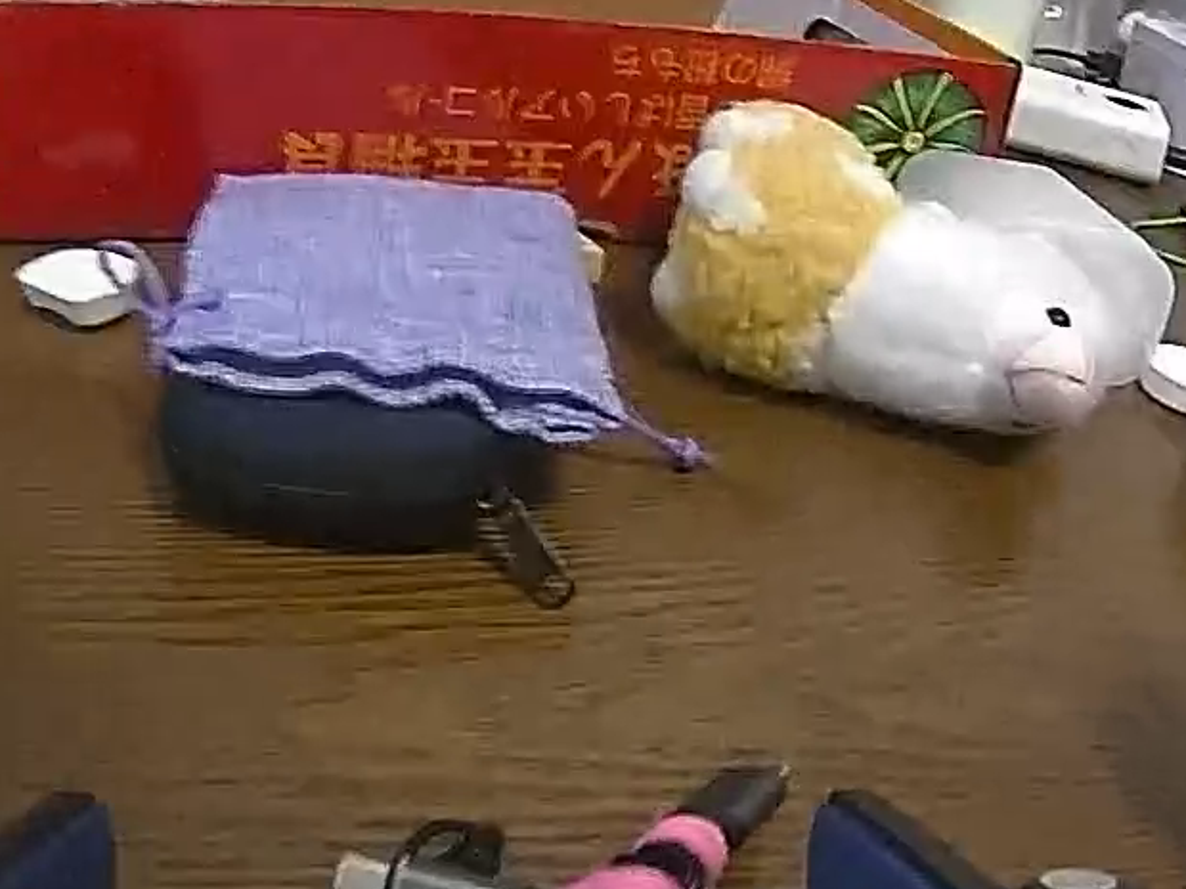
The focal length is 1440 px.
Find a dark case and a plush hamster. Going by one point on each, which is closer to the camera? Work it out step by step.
Dark case: pixel (345, 473), depth: about 27.1 cm
Plush hamster: pixel (880, 301), depth: about 33.6 cm
Comparison: 27.1 < 33.6
Answer: dark case
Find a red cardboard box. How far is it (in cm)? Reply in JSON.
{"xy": [479, 100], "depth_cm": 40.6}
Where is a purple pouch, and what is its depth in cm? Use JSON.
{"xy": [383, 301], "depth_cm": 29.6}
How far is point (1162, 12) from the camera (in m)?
0.775
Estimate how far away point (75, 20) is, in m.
0.364
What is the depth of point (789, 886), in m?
0.217
